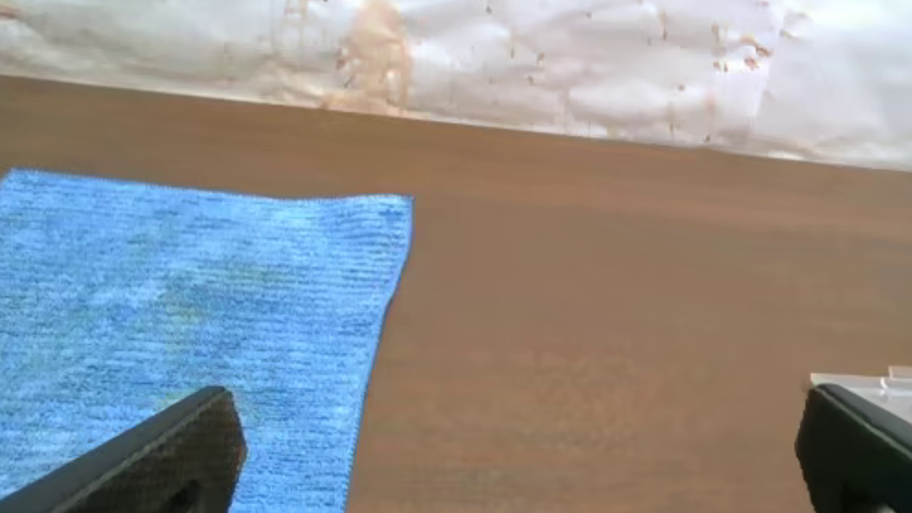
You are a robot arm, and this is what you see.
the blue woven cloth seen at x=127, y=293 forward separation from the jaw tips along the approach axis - 20.3 cm.
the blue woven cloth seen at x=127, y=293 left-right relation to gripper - Left.
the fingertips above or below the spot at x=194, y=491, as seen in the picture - Above.
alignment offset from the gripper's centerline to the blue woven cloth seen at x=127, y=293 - Left 23.7 cm, then down 12.9 cm.
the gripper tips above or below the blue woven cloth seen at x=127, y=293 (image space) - Below.
